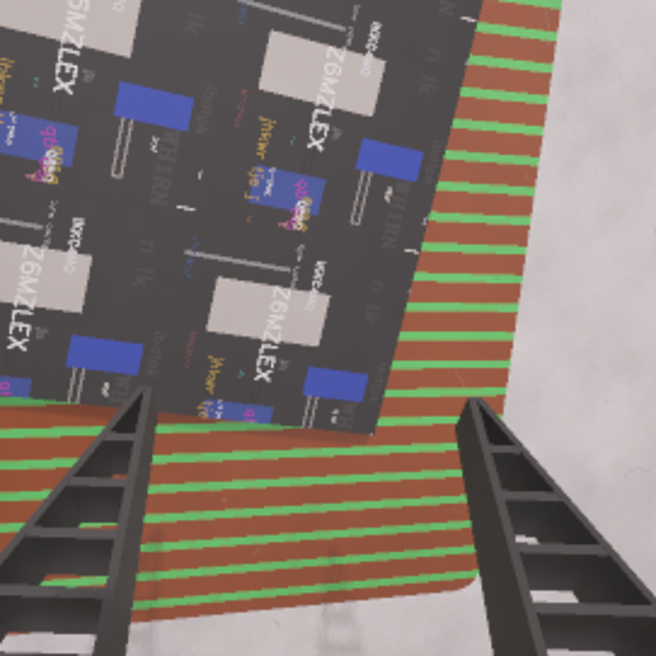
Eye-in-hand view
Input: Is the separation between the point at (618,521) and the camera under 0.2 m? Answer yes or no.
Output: No.
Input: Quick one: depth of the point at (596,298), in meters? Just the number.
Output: 0.289
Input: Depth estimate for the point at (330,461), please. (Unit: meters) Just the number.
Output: 0.271
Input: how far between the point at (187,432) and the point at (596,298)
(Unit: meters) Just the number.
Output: 0.174
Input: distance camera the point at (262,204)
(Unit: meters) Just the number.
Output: 0.219
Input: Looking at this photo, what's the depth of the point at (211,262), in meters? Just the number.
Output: 0.220
